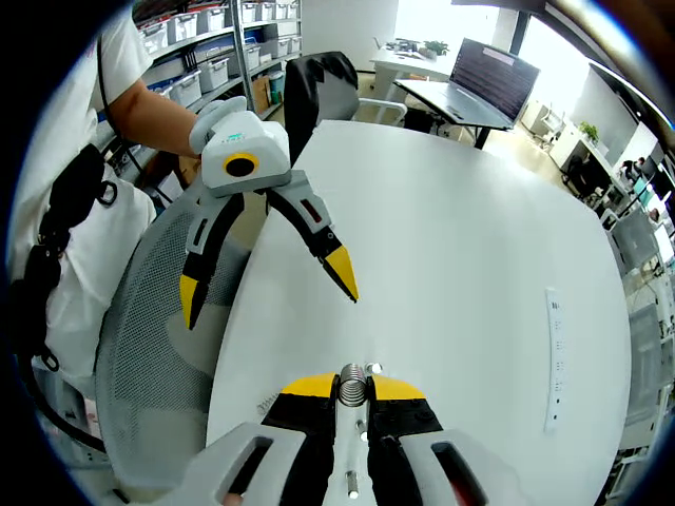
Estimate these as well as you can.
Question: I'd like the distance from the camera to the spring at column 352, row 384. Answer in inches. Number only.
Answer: 4.0

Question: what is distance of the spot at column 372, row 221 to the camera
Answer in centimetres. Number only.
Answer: 37.4

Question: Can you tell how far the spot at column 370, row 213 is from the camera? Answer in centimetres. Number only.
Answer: 38.2

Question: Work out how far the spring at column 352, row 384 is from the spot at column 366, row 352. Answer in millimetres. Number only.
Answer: 186

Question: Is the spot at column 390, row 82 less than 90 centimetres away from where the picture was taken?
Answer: no

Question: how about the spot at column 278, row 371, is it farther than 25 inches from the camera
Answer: no

